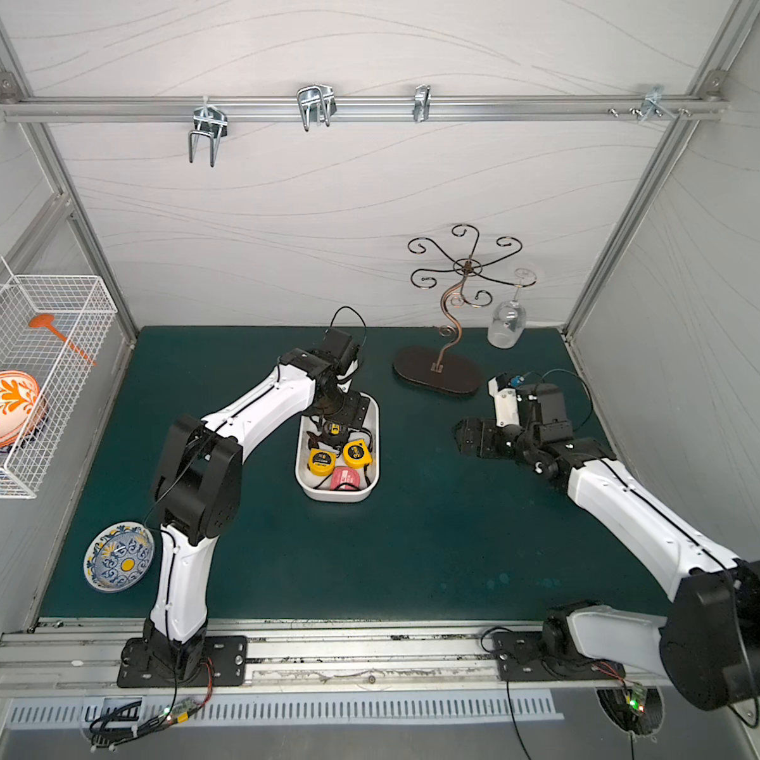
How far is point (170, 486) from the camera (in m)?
0.543
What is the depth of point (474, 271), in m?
0.904
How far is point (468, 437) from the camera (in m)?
0.789
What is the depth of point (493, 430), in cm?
77.9
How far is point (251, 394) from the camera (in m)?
0.612
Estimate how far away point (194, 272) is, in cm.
111.8
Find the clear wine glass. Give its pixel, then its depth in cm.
(508, 321), 96.6 cm
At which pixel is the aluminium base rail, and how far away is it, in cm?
(527, 649), 75.9 cm
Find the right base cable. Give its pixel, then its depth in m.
(490, 628), 0.760 m
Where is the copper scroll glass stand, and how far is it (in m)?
(420, 367), 1.136 m
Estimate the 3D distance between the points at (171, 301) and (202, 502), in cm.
78.7
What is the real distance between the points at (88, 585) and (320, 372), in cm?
53.7
